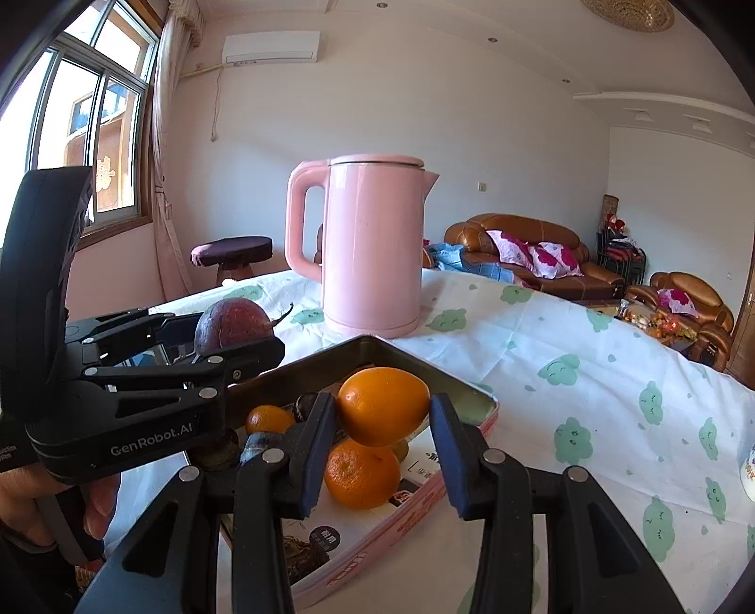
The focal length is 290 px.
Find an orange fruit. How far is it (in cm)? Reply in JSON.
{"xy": [383, 404], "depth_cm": 11.1}
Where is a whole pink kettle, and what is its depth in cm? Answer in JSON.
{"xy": [371, 271], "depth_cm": 34.7}
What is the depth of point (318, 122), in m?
1.920
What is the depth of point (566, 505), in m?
0.053
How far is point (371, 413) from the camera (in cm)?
11.0
